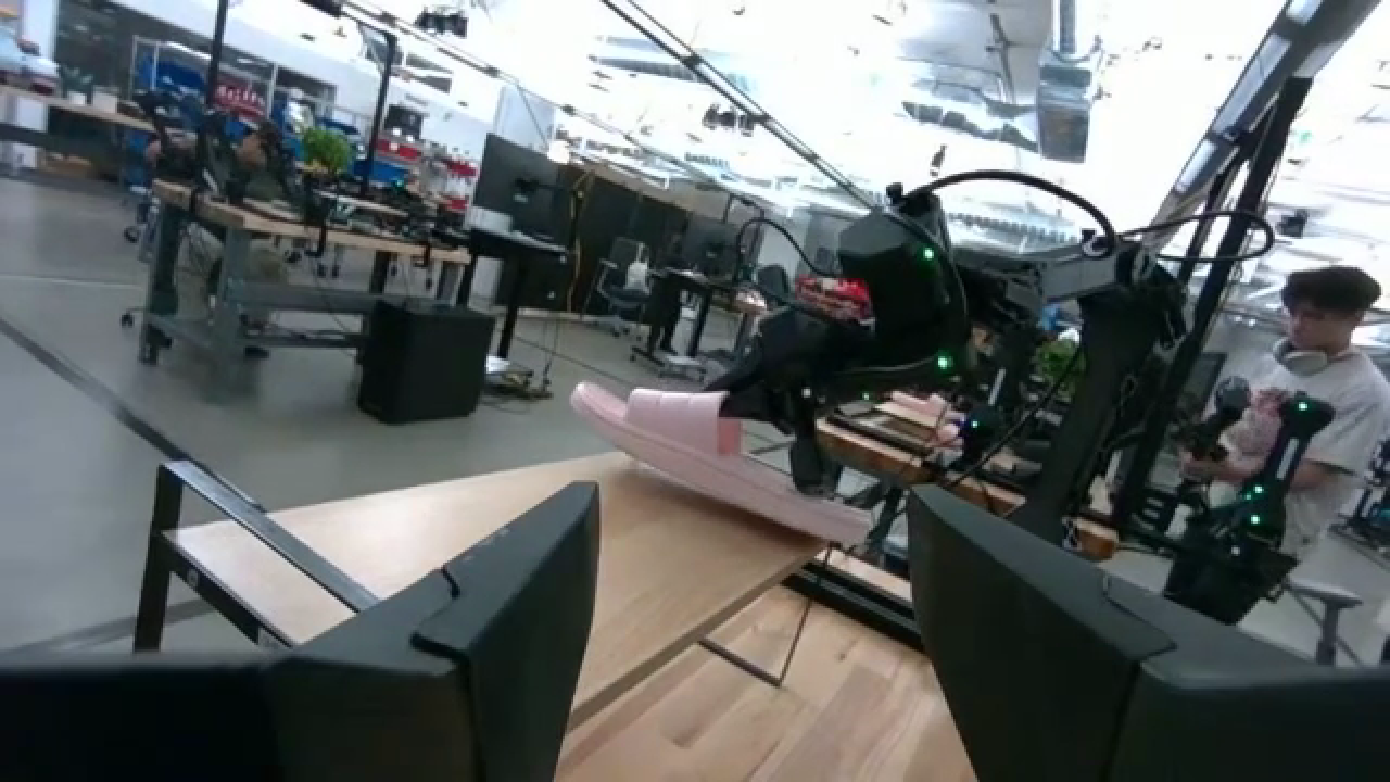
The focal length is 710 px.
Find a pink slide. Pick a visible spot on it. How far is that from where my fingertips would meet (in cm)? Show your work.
Where the fingertips would meet: pixel (764, 520), depth ≈ 11.0 cm
Pink slide: pixel (667, 426), depth ≈ 53.1 cm
Forward = object depth − fingertip depth = 53.1 − 11.0 = 42.1 cm
Right of the fingertips ≈ -3.4 cm
Down from the fingertips ≈ 0.3 cm
Total distance = √(forward² + right² + down²) = √(42.1² + (-3.4)² + 0.3²) = 42.2 cm
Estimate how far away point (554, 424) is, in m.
4.057
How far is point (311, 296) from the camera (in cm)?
329.1
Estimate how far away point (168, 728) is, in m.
0.034
